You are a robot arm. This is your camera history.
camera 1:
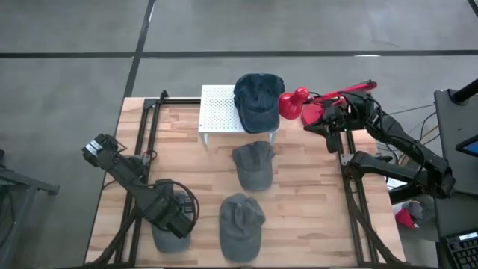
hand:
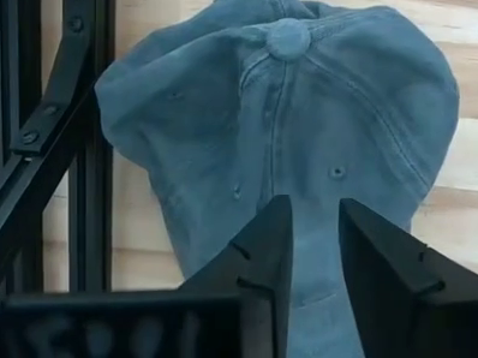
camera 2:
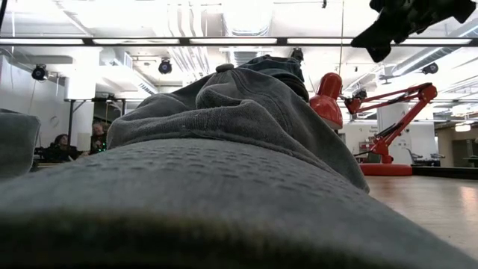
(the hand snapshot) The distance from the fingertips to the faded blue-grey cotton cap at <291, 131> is 9 cm.
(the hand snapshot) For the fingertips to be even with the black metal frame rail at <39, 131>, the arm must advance 12 cm.
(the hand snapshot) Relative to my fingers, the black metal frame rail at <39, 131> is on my left.
